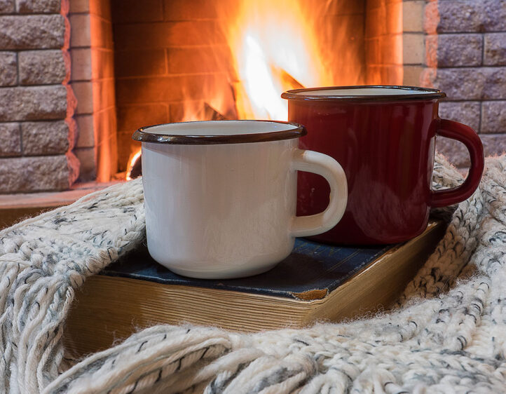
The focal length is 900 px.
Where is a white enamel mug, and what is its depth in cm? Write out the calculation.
Pixel: (229, 194)
Endpoints: (145, 200), (345, 188)
Size in the image = √((345 − 145)² + (200 − 188)²) = 200 px
Actual size ≈ 10.5 cm
Depth = focal length × actual size ÷ size in the image = 900 × 10.5 ÷ 200 = 47.2 cm
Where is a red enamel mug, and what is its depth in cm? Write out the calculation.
Pixel: (378, 158)
Endpoints: (283, 93), (453, 204)
Size in the image = √((453 − 283)² + (204 − 93)²) = 203 px
Actual size ≈ 12.0 cm
Depth = focal length × actual size ÷ size in the image = 900 × 12.0 ÷ 203 = 53.2 cm
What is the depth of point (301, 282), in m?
0.475
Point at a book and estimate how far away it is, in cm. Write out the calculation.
Pixel: (246, 297)
Endpoints: (69, 314), (422, 263)
Size in the image = √((422 − 69)² + (314 − 263)²) = 357 px
Actual size ≈ 19.5 cm
Depth = focal length × actual size ÷ size in the image = 900 × 19.5 ÷ 357 = 49.2 cm
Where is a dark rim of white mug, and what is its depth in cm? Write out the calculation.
Pixel: (219, 139)
Endpoints: (132, 137), (305, 133)
Size in the image = √((305 − 132)² + (137 − 133)²) = 173 px
Actual size ≈ 8.9 cm
Depth = focal length × actual size ÷ size in the image = 900 × 8.9 ÷ 173 = 46.3 cm
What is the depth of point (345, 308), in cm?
48.8
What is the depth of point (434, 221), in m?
0.610
